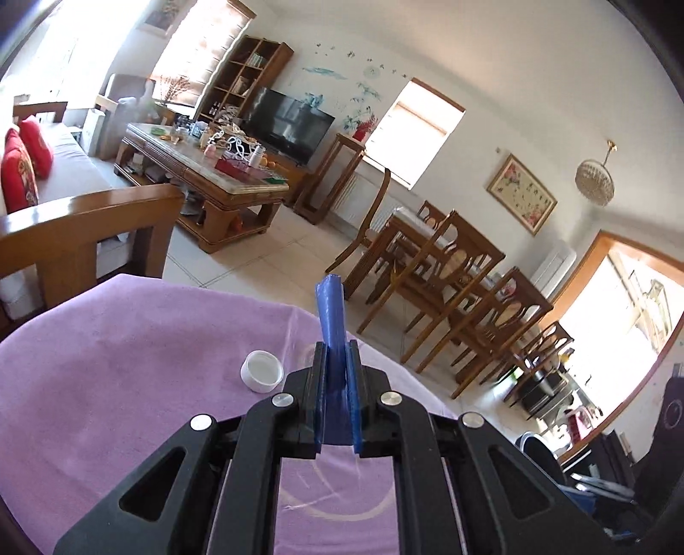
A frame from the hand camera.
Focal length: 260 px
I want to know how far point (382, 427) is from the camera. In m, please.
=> 0.068
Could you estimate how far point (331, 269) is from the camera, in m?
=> 2.211
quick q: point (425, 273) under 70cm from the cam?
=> No.
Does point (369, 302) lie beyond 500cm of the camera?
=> No.
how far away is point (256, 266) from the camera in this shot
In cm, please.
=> 171.7
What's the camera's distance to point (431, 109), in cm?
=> 266.7
